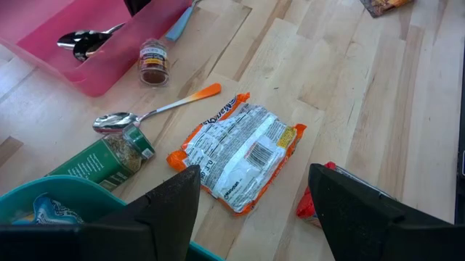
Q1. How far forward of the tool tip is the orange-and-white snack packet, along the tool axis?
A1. Estimated 14.8 cm.

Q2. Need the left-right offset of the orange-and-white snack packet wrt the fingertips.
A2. For the orange-and-white snack packet: 0.3 cm left.

